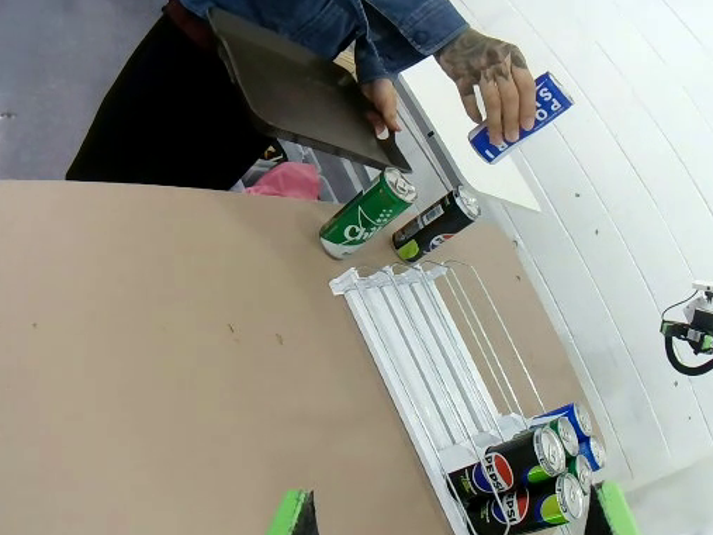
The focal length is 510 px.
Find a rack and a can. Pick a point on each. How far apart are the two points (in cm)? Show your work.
Rack: at (431, 325), depth ≈ 72.9 cm
Can: at (391, 193), depth ≈ 56.0 cm
Difference across the image ≈ 15.7 cm
Depth difference = 72.9 − 56.0 = 16.9 cm
Distance = √(difference across the image² + depth difference²) = √(15.7² + 16.9²) = 23.1 cm
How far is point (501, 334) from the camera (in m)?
0.90
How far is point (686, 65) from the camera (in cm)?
147.0
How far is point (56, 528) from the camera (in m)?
0.28
